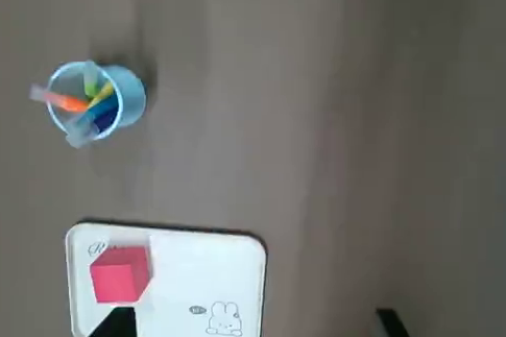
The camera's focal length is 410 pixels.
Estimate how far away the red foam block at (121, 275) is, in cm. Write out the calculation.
Real span ≈ 8.4 cm
Edge pixels: (90, 275), (149, 275)
Apparent span = 149 - 90 = 59 px
Distance from the camera = focal length · real span / apparent span = 410 · 8.4 / 59 = 58.4 cm
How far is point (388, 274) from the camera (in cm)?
63.5
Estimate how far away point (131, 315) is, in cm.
13.9
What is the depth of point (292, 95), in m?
0.56
